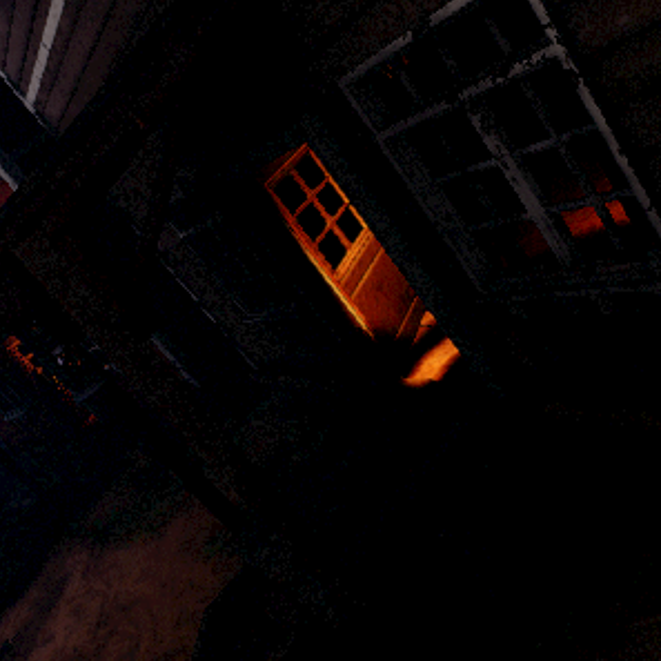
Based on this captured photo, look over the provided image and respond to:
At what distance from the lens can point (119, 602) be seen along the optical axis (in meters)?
8.26

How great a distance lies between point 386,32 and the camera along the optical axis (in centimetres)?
337

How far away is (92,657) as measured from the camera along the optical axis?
7.82 meters

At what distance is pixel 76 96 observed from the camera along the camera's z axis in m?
6.91

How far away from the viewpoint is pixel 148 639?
7.24 meters

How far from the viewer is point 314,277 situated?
19.7ft

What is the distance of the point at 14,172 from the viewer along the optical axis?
31.5 ft
